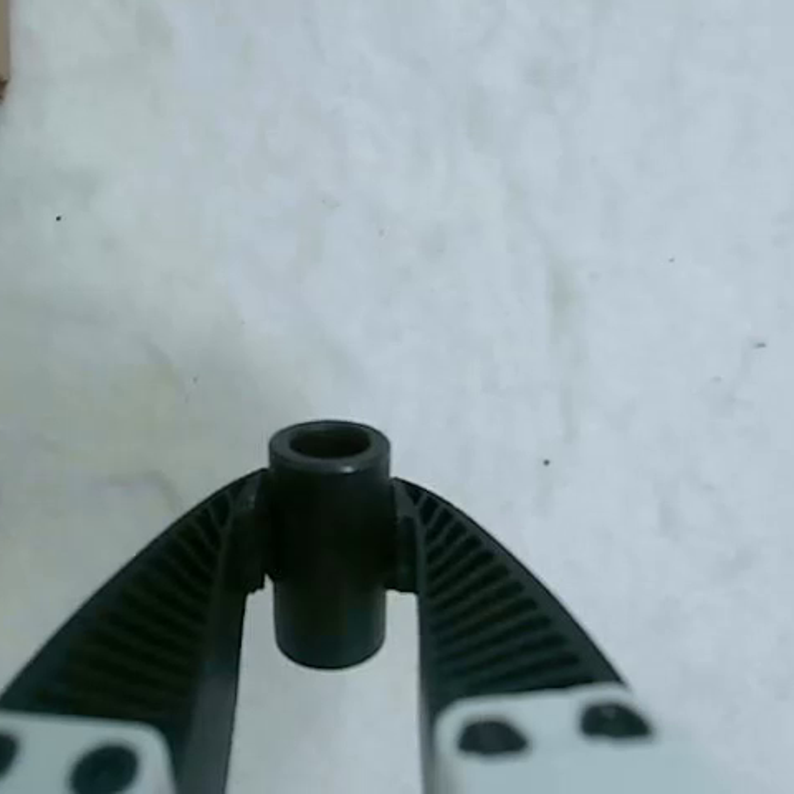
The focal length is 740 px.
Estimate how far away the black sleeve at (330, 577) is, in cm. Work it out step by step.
True size ≈ 4.1 cm
Edge pixels: (330, 420), (330, 669)
Size in pixels = 669 − 420 = 249 px
Distance = focal length × true size ÷ size in pixels = 740 × 4.1 ÷ 249 = 12.2 cm
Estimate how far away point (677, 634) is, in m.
0.154
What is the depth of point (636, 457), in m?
0.151
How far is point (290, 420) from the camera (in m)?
0.148
